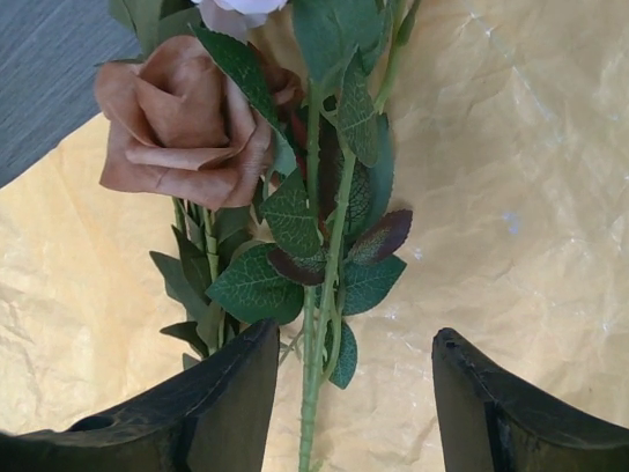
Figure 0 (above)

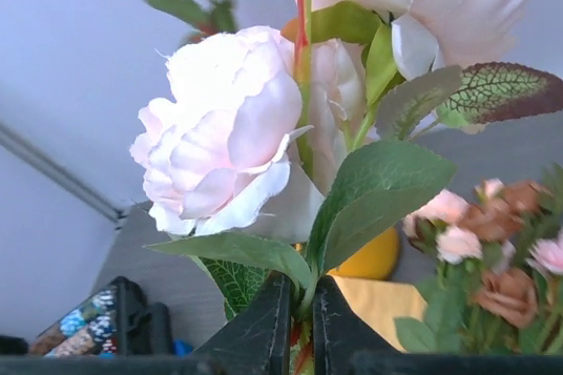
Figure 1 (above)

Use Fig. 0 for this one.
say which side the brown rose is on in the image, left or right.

left

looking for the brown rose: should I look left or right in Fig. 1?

right

